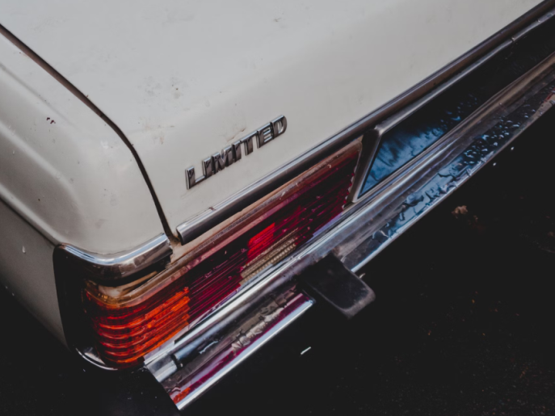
Prompt: The bumper chrome trim at [234, 346] and the limited badge at [236, 151]: distance?
Response: 0.291 m

Prompt: Who's closer to the camera, the surface at [515, 229] or the bumper chrome trim at [234, 346]?
Response: the bumper chrome trim at [234, 346]

Prompt: Depth estimate for the limited badge at [236, 151], please.
Response: 0.837 m

